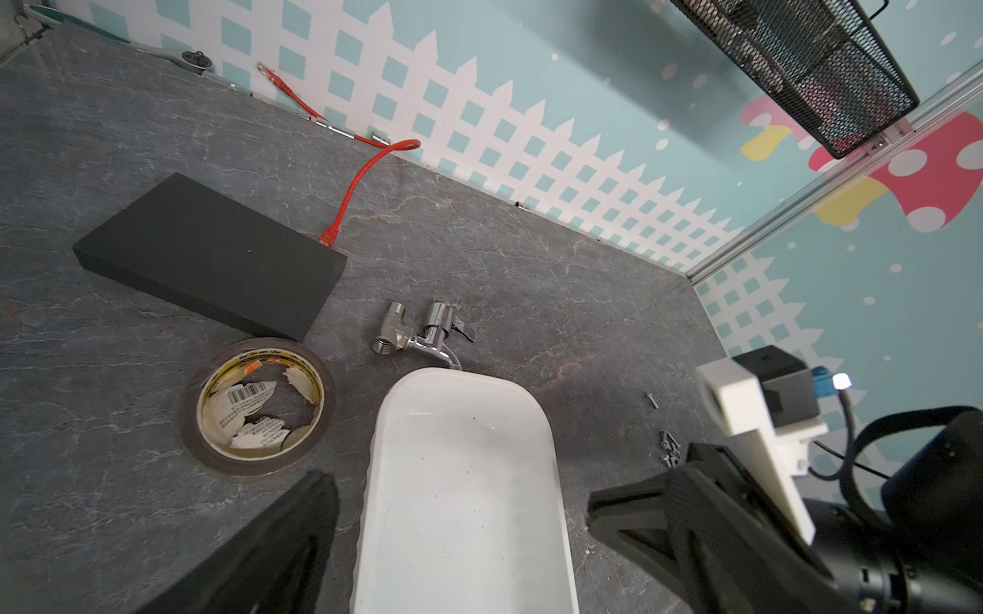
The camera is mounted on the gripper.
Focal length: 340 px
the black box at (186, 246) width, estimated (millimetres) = 103
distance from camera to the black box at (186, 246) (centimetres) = 28.2
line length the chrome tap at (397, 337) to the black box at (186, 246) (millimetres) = 185
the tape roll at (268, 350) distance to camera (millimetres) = 279
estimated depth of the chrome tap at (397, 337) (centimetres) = 34.1
